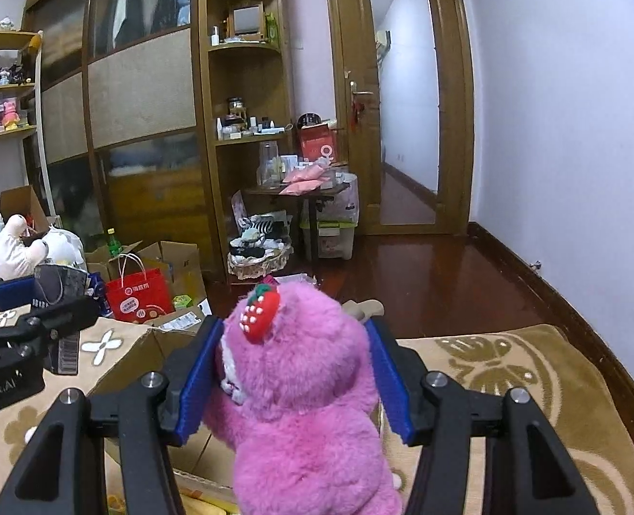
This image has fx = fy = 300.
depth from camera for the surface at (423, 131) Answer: ~67.7 inches
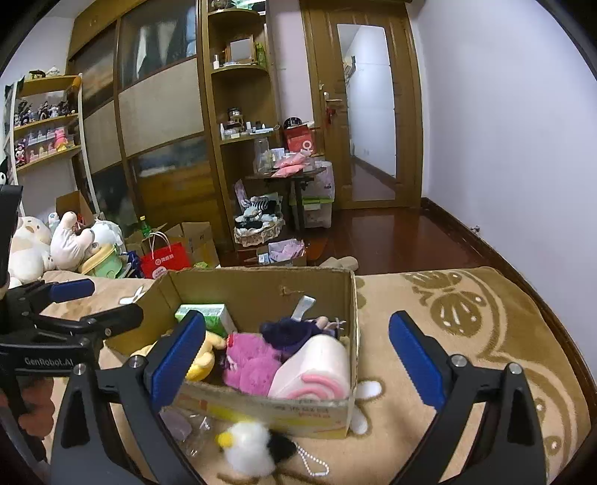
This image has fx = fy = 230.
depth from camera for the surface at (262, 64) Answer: ~42.2 inches
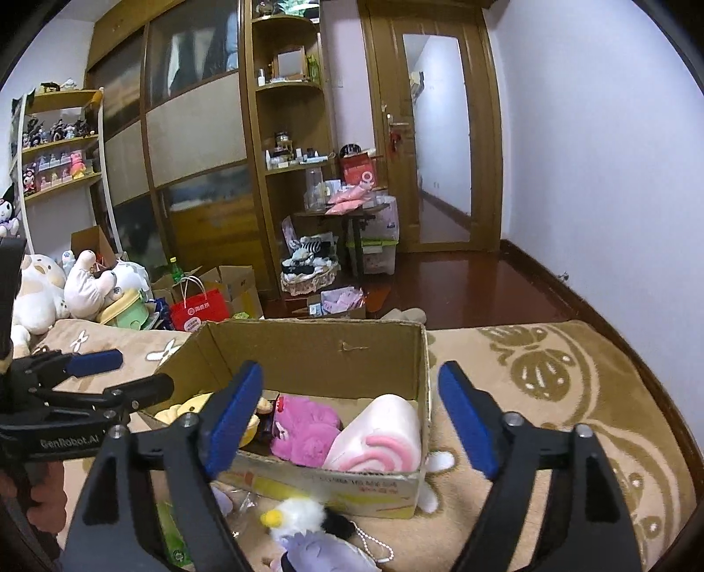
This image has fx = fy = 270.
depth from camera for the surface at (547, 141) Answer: ~41.8 inches
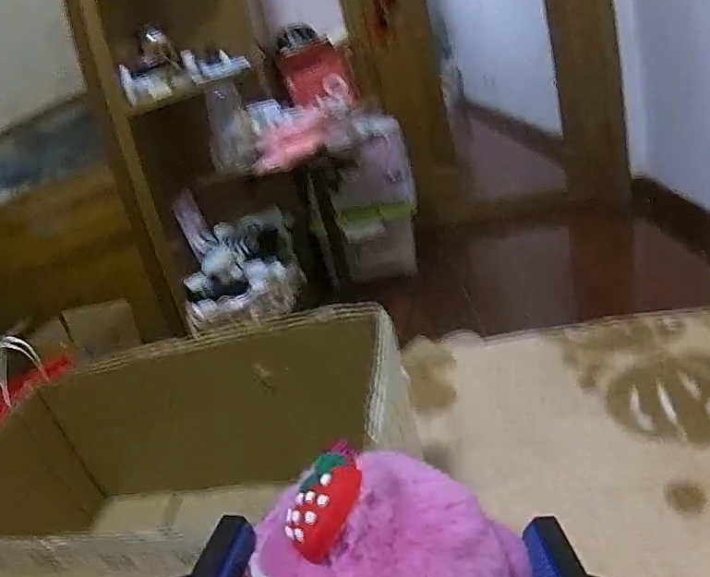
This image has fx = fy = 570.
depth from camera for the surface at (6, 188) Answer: ~54.5 inches
